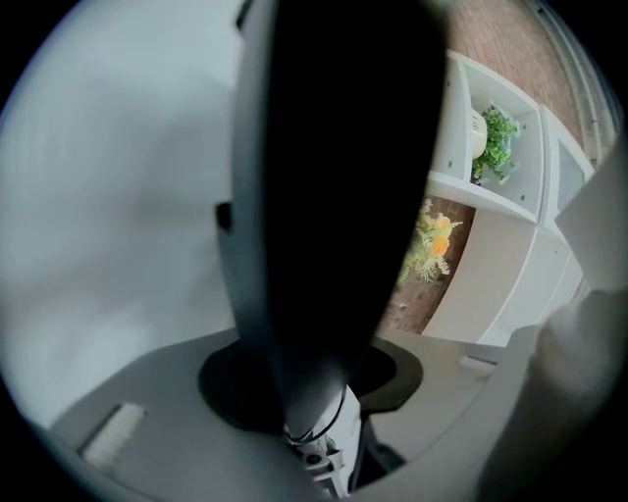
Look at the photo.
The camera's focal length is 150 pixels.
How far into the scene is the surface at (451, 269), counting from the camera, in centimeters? About 49.2 centimeters
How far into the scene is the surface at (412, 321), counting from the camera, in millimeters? About 621 millimeters
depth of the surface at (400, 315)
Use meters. About 0.627 meters
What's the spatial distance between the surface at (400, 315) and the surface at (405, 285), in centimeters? About 17.4 centimeters
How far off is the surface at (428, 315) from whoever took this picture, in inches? About 23.2 inches
